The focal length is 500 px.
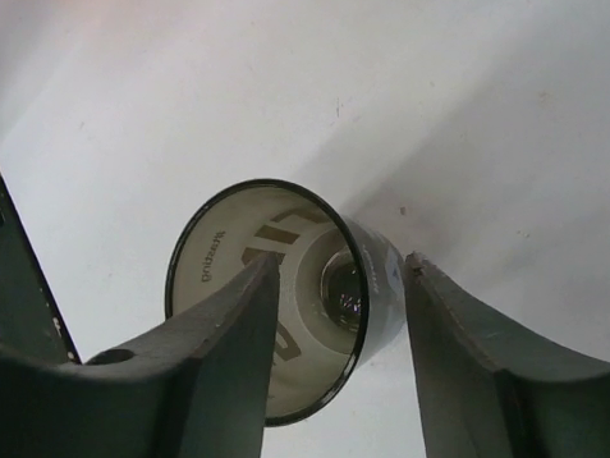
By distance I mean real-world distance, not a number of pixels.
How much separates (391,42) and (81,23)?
26.9 centimetres

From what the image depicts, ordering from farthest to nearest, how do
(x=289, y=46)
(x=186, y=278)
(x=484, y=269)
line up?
(x=289, y=46)
(x=484, y=269)
(x=186, y=278)

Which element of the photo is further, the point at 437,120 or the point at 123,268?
the point at 123,268

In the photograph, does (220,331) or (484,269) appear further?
(484,269)

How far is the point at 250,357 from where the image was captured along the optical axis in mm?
109

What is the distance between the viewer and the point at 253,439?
116 mm

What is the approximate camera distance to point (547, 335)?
21.7 cm

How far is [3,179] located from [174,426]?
446 millimetres

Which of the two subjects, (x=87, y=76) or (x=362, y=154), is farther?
(x=87, y=76)

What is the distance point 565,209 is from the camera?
21.6 centimetres

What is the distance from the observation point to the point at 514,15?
23.3cm

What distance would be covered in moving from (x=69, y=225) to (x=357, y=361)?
0.30 metres

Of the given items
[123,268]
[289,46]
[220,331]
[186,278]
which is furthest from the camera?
[123,268]

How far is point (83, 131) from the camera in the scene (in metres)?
0.39

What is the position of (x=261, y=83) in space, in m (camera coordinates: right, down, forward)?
(-0.026, -0.089, 0.307)

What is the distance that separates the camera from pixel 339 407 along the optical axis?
26.5 cm

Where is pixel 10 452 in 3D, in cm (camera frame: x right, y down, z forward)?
(-2.2, 1.7, 4.0)

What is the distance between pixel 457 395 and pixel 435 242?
0.17 m

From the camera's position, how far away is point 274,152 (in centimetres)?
29.8

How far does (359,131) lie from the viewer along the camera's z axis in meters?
0.27

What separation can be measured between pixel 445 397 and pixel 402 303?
119 millimetres

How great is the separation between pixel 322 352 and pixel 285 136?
4.99 inches

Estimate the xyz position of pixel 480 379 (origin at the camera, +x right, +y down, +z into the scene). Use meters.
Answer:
(0.024, 0.021, 0.069)
